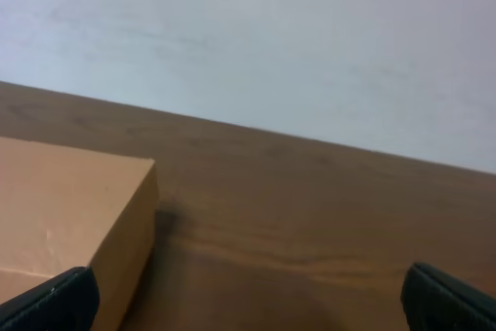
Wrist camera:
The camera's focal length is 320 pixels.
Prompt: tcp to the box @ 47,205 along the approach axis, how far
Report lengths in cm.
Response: 10.0

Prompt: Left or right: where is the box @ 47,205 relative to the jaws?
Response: left

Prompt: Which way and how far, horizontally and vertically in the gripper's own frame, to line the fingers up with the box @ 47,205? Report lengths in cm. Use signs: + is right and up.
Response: [-12.6, -2.9]

